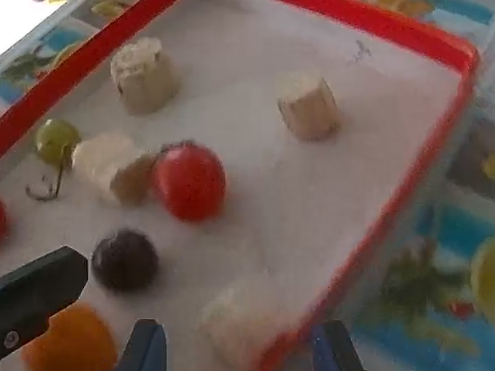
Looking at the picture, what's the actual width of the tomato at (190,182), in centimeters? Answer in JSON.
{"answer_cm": 3.0}

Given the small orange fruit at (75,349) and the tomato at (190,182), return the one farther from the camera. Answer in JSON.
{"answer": "tomato"}

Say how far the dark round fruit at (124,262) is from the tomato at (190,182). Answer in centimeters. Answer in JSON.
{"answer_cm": 4.2}

